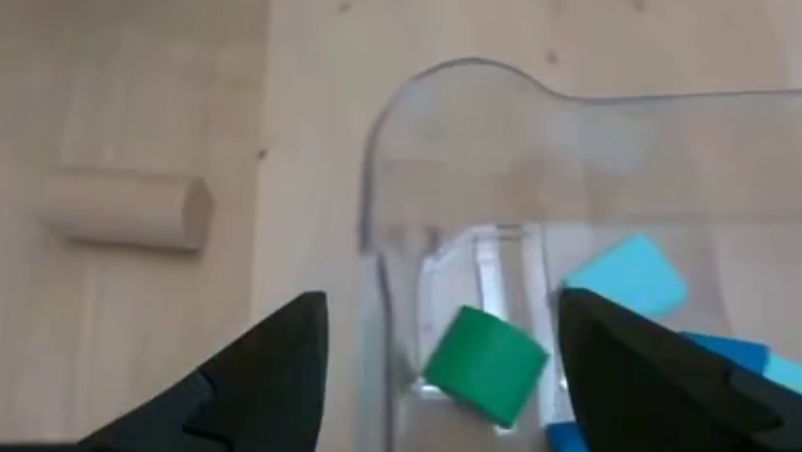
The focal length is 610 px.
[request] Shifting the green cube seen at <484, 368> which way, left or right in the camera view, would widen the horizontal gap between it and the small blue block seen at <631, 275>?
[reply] left
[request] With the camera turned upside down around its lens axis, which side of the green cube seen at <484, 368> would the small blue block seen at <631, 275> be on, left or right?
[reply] left
